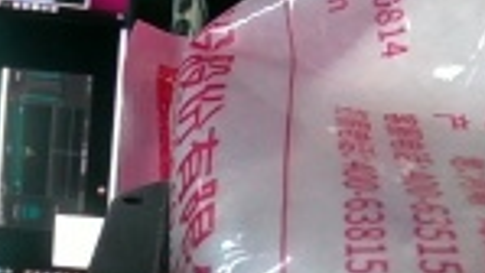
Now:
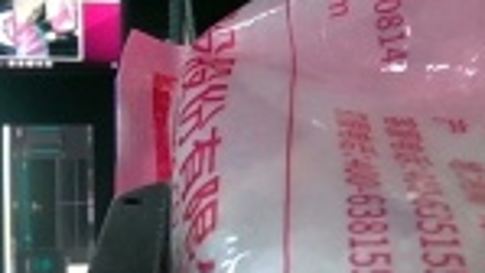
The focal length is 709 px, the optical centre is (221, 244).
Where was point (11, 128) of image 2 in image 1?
[10, 71]
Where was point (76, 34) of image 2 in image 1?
out of view
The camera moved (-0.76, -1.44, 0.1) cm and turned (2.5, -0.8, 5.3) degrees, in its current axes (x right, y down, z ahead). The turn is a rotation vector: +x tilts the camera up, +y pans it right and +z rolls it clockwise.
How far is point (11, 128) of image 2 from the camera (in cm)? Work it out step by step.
Match in image 1: (10, 71)
Lens distortion: small
With the camera's turn undone = (10, 71) rotated by (-2.5, 0.8, -5.3) degrees = (9, 123)
Shift in y = 123 - 128 = -5 px, too small to triangulate
Depth by eye ~ 206.2 cm
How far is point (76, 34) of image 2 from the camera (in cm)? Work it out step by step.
Match in image 1: out of view, so can't triangulate
Depth by eye ~ 209.5 cm
